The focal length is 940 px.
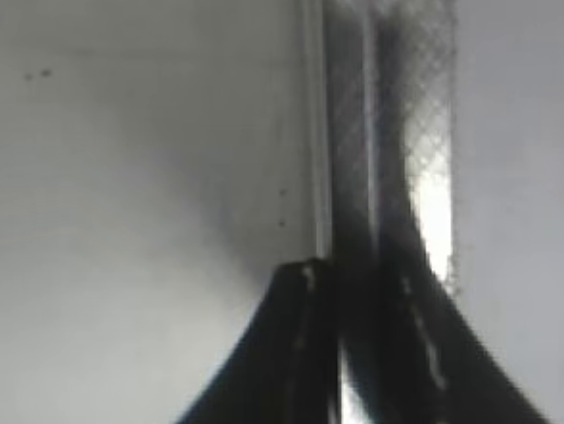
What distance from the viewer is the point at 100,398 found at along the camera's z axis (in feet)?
0.427

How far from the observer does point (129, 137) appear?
10.9cm

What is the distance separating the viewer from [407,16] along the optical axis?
0.103m

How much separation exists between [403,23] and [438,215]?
0.024m

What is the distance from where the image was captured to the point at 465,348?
9.6 centimetres

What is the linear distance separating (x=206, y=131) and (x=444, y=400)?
4.1 centimetres

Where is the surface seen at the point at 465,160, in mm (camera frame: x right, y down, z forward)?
(22, -6, 113)

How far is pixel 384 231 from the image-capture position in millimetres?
112

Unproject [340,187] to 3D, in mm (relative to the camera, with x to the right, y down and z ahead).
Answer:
(7, -3, 111)

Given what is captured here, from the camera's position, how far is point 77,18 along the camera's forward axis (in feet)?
0.343

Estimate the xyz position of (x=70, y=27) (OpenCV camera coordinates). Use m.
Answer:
(-0.024, -0.021, 0.105)

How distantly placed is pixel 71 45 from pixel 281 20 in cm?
2.4

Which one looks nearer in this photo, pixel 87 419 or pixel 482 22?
pixel 482 22

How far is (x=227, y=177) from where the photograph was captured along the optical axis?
112mm

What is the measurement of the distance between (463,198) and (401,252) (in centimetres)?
1.0

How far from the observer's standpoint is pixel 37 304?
121 millimetres

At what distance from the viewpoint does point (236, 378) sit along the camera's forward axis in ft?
0.301

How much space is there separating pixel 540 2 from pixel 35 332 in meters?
0.075
